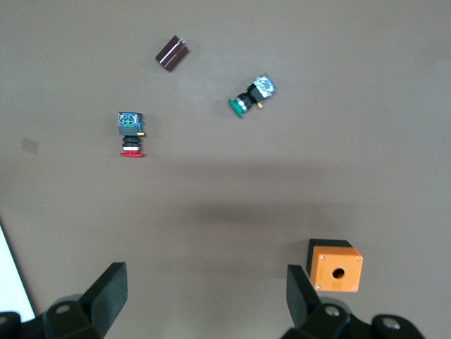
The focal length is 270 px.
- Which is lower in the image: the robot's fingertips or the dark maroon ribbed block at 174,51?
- The robot's fingertips are lower in the image.
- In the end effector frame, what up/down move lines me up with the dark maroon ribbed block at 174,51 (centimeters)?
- Roughly 22.2 cm up.
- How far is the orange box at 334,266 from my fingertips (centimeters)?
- approx 39.1 cm
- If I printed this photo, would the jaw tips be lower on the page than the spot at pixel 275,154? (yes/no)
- Yes.
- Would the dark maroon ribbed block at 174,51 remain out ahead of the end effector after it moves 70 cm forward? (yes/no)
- No.
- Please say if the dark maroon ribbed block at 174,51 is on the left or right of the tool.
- Left, as far as I can tell.
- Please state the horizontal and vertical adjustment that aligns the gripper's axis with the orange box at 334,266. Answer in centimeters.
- You'd move 20.3 cm right and 14.6 cm down.
